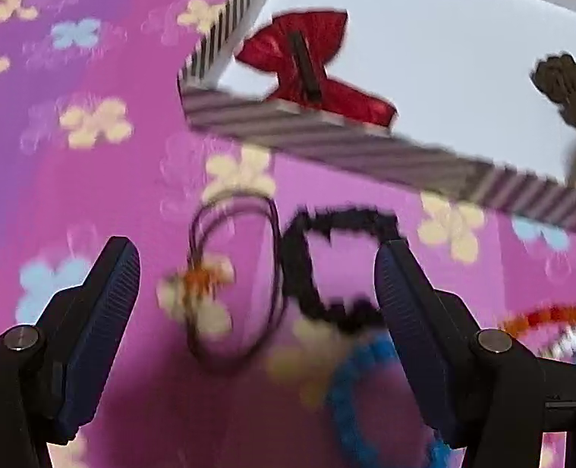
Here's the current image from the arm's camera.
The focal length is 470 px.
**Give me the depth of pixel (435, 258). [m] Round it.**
0.21

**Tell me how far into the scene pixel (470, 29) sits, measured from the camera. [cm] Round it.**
29

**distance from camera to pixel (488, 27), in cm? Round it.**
29

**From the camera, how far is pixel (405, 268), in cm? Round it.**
11

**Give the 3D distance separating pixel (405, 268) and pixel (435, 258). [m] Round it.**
0.11

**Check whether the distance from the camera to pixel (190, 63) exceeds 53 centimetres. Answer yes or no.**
No

